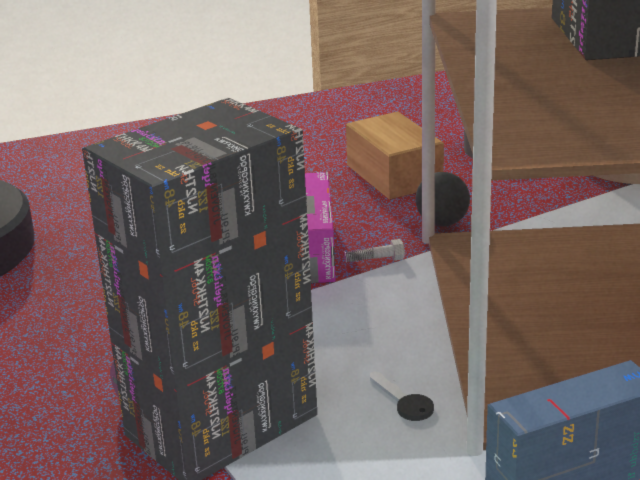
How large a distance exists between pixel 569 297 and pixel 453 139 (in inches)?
10.87

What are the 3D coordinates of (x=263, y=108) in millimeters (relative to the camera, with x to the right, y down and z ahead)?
(-51, -120, 1094)

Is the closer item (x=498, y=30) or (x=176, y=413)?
(x=176, y=413)

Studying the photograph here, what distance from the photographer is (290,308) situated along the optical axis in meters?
0.638

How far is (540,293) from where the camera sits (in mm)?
780

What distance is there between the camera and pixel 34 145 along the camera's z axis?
1.042 m

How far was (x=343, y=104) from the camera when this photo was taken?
3.591ft

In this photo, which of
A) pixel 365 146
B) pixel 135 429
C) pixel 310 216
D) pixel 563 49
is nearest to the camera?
pixel 135 429

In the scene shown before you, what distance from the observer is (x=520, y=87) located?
25.99 inches

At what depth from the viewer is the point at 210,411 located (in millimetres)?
625

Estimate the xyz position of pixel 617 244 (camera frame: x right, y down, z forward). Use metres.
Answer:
(0.206, 0.003, 0.832)

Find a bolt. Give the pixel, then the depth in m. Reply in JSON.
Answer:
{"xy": [377, 252], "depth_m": 0.830}

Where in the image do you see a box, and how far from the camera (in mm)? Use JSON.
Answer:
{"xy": [206, 282], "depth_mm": 591}

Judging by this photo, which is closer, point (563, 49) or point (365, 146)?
point (563, 49)

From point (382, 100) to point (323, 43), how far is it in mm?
1237

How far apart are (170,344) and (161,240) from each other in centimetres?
5.8

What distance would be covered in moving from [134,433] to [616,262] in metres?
0.348

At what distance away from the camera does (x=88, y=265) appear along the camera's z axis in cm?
85.3

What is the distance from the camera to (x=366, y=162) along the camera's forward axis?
943mm
